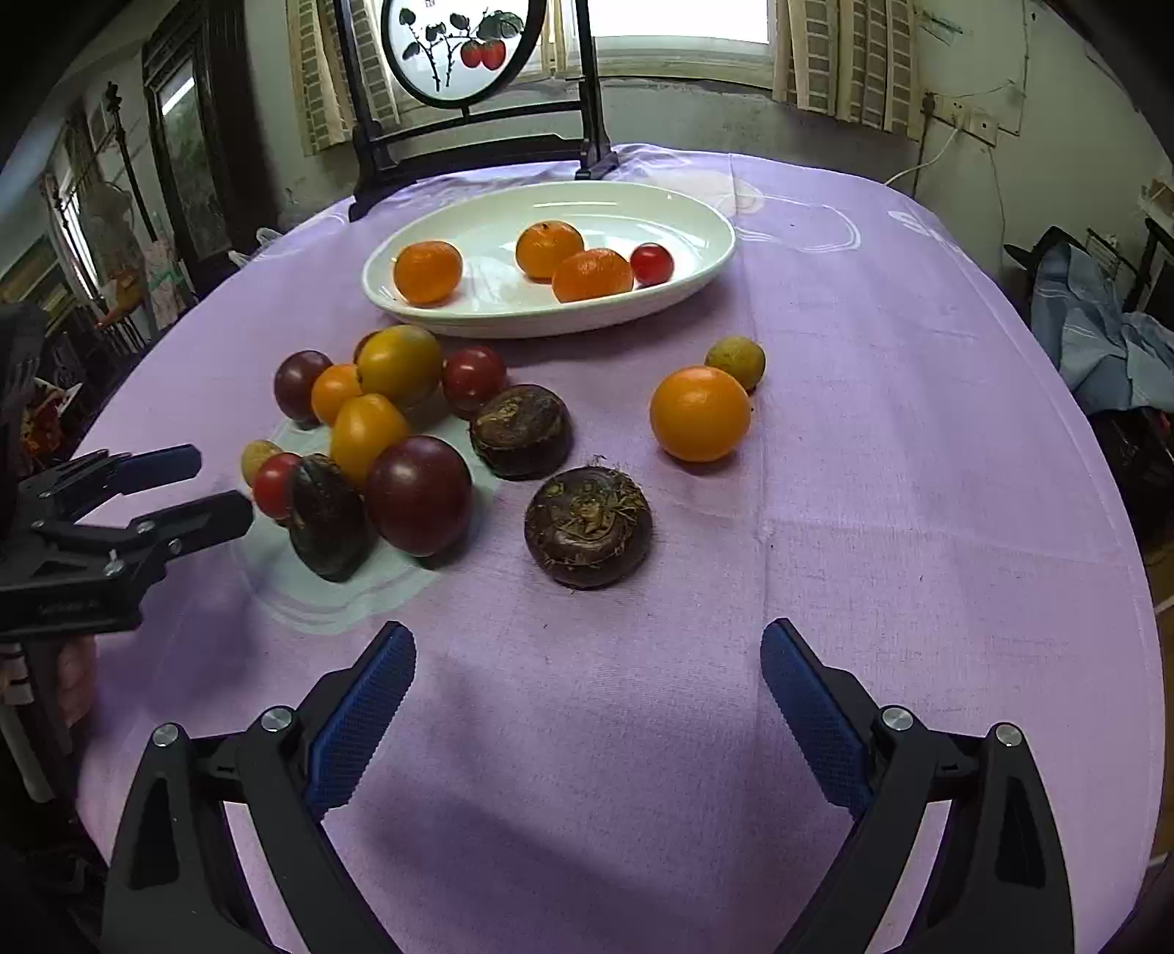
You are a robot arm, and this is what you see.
Listing the orange fruit near 698,412 and the small red tomato near 475,372 by position from left to right, someone accidentally reversed the order. Which ended up last, the small red tomato near 475,372 or the orange fruit near 698,412?

The small red tomato

If you had to point to where the yellow fruit near 401,362 is, would you point left or right of centre?

Left

